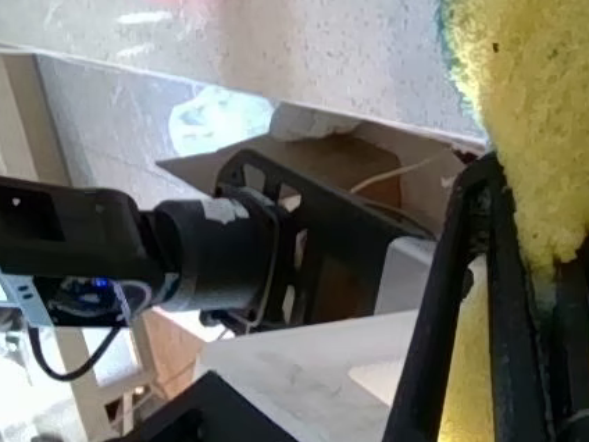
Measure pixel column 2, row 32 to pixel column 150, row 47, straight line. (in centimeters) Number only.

39.4

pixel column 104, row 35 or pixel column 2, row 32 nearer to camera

pixel column 104, row 35

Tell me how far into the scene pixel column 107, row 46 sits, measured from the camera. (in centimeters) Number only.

88.7

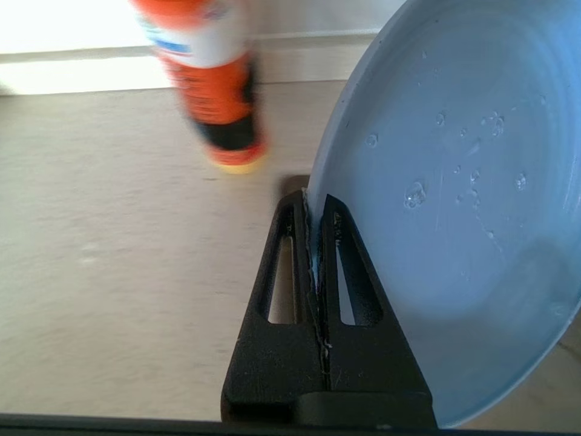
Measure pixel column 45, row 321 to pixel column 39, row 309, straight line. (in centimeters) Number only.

1.3

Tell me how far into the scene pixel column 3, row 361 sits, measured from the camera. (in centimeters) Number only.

29.8

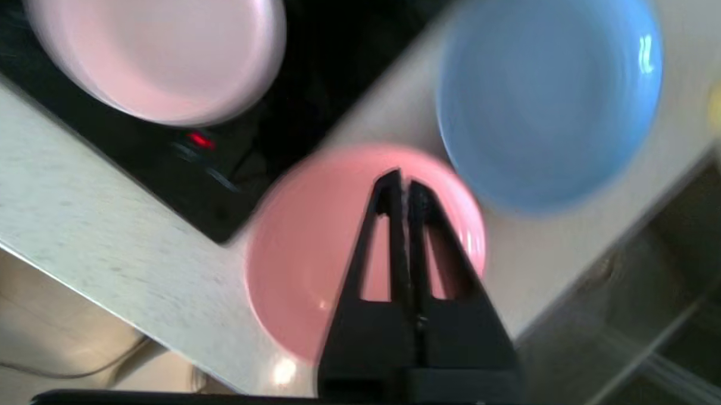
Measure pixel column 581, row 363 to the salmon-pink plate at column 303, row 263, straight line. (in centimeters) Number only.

63.3

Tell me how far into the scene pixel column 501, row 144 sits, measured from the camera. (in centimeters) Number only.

33.4

